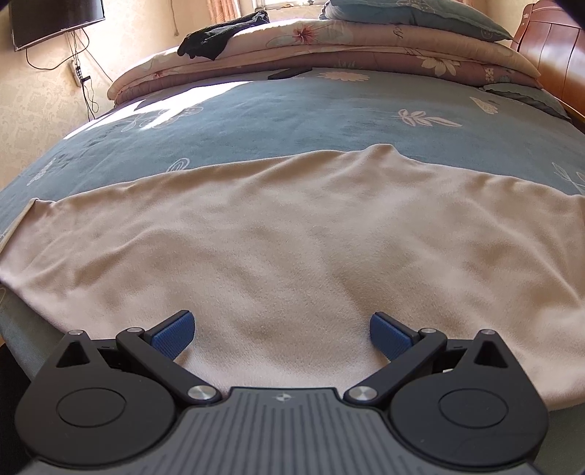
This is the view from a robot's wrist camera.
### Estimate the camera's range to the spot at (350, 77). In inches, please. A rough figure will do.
The depth is 25 inches.

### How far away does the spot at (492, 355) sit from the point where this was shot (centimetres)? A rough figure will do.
I'd say 6 centimetres.

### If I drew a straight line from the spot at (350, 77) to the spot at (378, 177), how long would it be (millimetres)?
Around 568 millimetres, point to point.

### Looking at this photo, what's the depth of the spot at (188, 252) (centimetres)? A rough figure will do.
Depth: 20 centimetres.

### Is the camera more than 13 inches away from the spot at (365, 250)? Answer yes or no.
no

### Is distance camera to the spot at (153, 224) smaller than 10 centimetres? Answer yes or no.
no

